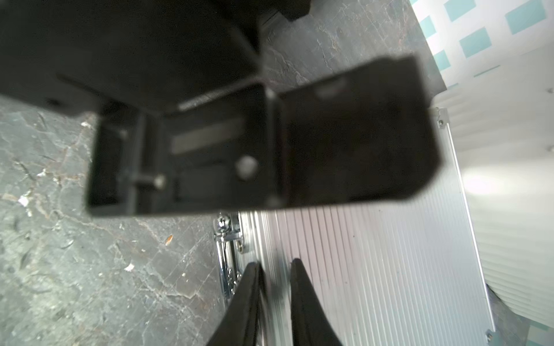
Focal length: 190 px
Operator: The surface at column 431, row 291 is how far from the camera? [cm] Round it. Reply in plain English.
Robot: Relative to the camera, the surface at column 431, row 291 sits at a depth of 15 cm.
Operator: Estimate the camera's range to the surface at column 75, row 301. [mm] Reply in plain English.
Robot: The depth of the surface at column 75, row 301 is 110 mm.
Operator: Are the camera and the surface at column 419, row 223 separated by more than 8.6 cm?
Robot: yep
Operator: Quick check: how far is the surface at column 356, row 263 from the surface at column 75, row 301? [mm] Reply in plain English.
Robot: Measured in 3D, the distance from the surface at column 356, row 263 to the surface at column 75, row 301 is 166 mm.
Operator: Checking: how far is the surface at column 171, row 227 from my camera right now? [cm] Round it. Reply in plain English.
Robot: The camera sees the surface at column 171, row 227 at a depth of 13 cm.
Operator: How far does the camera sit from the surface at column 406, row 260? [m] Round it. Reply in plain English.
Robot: The surface at column 406, row 260 lies at roughly 0.14 m from the camera.
